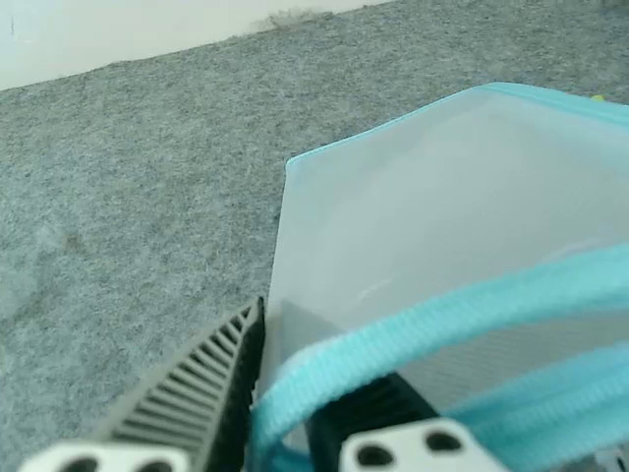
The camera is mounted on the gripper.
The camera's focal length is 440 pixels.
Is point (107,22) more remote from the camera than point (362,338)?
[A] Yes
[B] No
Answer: A
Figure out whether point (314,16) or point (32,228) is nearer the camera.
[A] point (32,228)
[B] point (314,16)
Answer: A
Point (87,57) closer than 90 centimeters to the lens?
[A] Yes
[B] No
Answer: A
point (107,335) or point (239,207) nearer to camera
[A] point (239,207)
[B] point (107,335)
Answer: B
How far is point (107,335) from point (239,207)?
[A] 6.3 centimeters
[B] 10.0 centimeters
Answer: B
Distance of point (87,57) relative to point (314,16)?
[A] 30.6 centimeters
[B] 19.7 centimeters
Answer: B
